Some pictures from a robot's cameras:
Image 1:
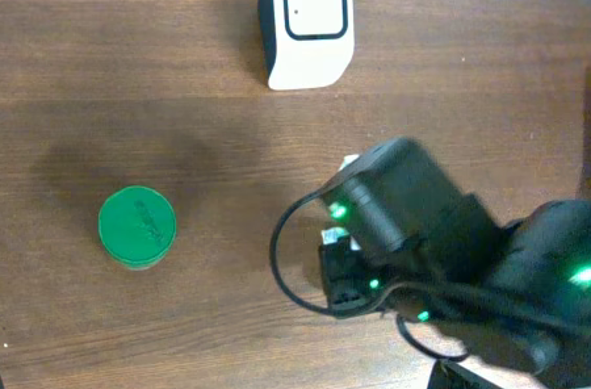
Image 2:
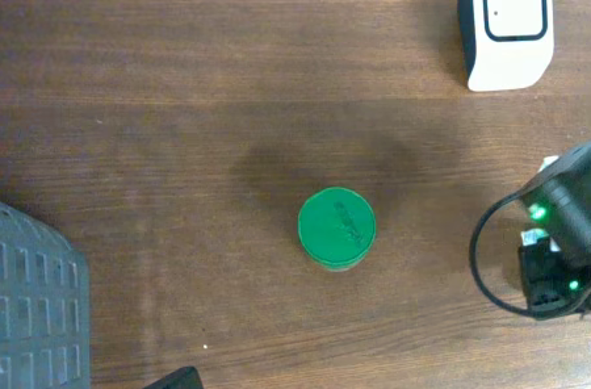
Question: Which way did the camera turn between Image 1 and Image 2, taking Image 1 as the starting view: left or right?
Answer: left

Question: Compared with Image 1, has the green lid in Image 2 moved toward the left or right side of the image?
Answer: right

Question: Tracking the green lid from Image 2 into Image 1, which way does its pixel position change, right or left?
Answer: left

